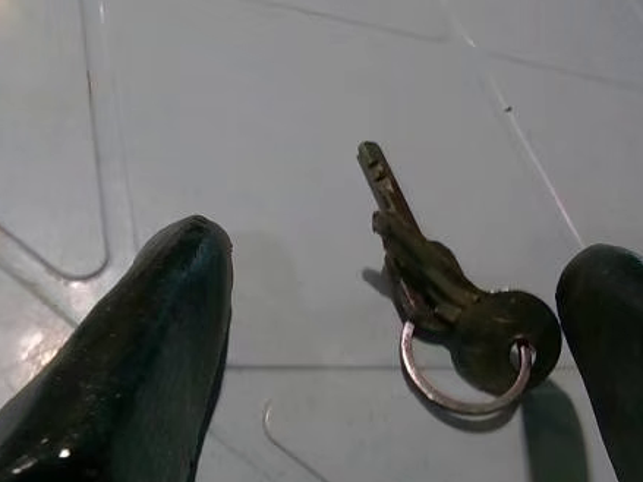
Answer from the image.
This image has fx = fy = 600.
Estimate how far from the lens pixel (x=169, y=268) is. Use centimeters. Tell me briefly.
Pixel (x=169, y=268) appears at a camera distance of 8.3 centimeters.

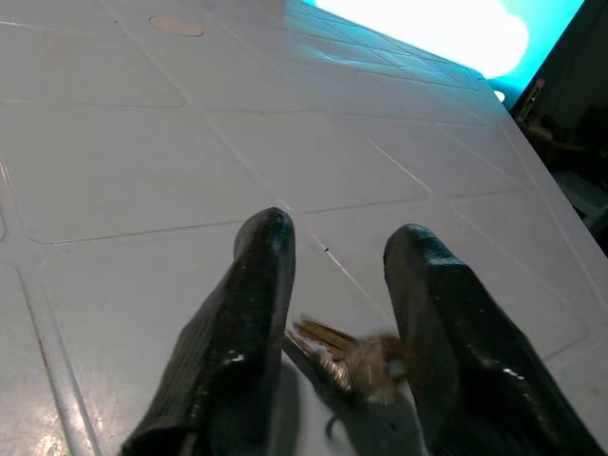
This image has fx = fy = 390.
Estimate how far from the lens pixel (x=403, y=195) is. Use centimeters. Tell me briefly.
Pixel (x=403, y=195) appears at a camera distance of 24.0 centimeters.

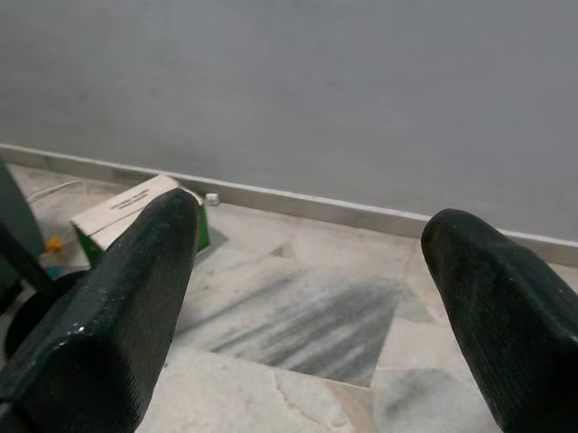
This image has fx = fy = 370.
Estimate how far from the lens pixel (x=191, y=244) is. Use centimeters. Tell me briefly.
Pixel (x=191, y=244) appears at a camera distance of 9.2 centimeters.

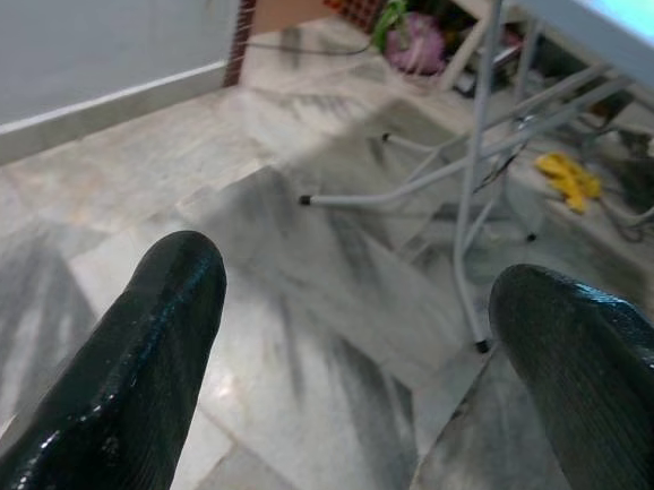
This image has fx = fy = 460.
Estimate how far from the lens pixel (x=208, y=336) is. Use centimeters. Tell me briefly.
Pixel (x=208, y=336) appears at a camera distance of 9.2 centimeters.

